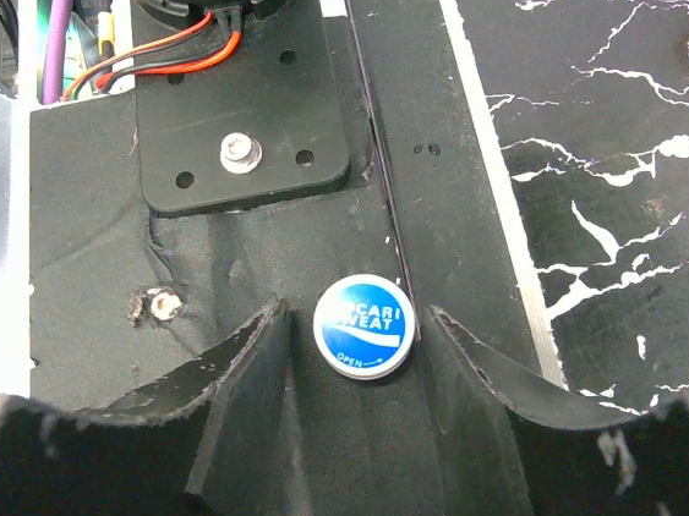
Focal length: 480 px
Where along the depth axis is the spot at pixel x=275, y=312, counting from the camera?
13.9 centimetres
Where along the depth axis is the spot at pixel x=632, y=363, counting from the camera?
14.6 centimetres
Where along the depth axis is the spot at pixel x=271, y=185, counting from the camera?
15.7 centimetres
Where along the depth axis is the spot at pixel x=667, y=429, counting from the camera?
3.6 centimetres
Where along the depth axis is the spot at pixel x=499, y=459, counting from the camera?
6.8 centimetres
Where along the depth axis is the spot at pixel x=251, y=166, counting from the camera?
15.8 centimetres
